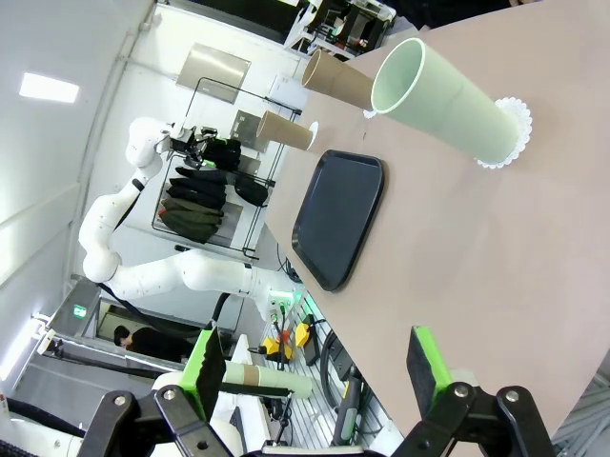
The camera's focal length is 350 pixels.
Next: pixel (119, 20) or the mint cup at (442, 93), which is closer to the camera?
mint cup at (442, 93)
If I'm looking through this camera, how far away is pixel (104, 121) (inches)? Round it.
144
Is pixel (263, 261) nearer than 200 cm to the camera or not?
No
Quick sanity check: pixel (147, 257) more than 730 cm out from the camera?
No
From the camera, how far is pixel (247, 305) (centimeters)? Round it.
457
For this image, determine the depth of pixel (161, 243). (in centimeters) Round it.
423
